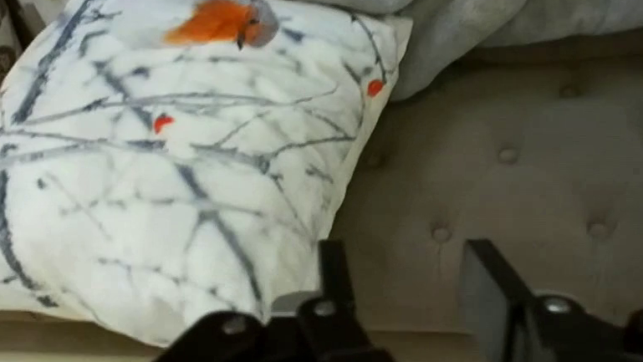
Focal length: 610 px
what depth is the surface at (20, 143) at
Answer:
529 millimeters
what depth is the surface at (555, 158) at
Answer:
667 millimeters
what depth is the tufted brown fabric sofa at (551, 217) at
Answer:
620 millimeters
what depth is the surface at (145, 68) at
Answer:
560 millimeters
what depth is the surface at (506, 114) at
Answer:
721 millimeters
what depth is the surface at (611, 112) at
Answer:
706 millimeters
